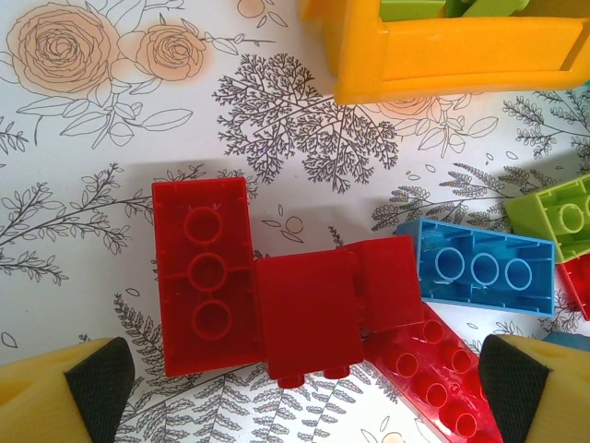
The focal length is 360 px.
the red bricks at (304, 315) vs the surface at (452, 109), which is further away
The surface at (452, 109).
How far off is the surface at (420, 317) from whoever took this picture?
Roughly 12.4 cm.
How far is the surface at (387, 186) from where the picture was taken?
Roughly 16.4 cm.
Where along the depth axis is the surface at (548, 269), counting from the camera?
Roughly 14.8 cm.
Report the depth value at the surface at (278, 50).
Roughly 16.3 cm.
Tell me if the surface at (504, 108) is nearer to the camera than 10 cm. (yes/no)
No.
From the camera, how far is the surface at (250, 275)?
Roughly 12.4 cm.
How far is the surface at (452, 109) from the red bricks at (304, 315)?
Roughly 13.0 cm.
